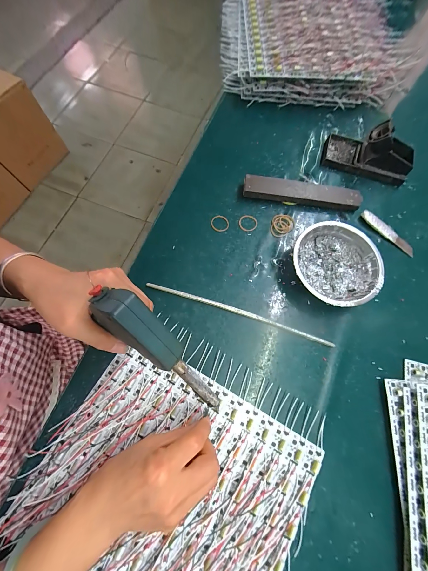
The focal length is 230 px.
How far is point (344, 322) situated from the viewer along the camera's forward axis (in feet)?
1.10

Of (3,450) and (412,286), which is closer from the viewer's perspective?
(3,450)

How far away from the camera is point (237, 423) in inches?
11.37

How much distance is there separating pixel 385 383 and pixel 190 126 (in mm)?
1617

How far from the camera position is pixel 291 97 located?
17.75 inches

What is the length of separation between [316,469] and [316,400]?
0.245 feet

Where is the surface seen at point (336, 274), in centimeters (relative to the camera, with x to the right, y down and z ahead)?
(18.9, -1.6, 35.0)

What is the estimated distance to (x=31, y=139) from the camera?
3.888ft

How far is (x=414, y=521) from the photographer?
0.25m

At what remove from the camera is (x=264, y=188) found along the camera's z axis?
1.235 ft

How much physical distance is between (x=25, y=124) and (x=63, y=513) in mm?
1623

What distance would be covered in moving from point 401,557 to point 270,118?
67.3cm

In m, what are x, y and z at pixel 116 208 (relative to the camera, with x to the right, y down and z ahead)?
(-0.529, -0.420, 1.238)

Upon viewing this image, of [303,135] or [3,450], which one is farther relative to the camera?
[303,135]

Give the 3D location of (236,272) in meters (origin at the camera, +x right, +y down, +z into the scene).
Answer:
(0.035, -0.020, 0.355)

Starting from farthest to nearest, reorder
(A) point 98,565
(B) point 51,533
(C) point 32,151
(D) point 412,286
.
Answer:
1. (C) point 32,151
2. (D) point 412,286
3. (A) point 98,565
4. (B) point 51,533

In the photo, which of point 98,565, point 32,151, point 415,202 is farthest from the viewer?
point 32,151

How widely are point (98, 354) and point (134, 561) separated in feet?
0.73

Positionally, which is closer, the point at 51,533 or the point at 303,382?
the point at 51,533

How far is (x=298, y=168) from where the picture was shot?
418 mm

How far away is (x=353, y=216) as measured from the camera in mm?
393

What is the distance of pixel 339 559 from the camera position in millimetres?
254

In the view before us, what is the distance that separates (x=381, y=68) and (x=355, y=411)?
23.74 inches
